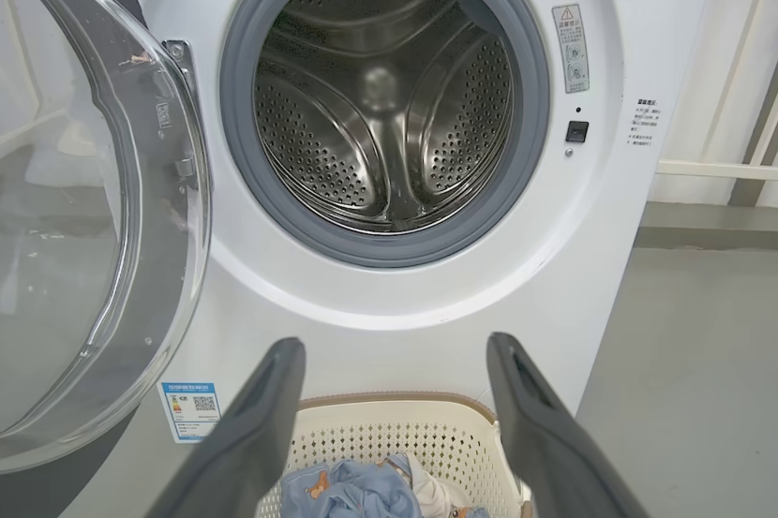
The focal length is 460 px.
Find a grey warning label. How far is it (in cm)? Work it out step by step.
Position in the image: (570, 26)
Opposite edges: (565, 4), (580, 91)
Size in the image = √((580 − 565)² + (91 − 4)²) = 88 px
Real size ≈ 8.1 cm
Depth = focal length × real size / size in the image = 460 × 8.1 / 88 = 42.3 cm
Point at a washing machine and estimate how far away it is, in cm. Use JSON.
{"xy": [307, 140], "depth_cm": 76.6}
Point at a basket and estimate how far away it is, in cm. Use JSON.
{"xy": [432, 424], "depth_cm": 58.9}
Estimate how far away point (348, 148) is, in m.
0.771
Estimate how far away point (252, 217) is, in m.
0.491
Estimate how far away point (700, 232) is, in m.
1.415
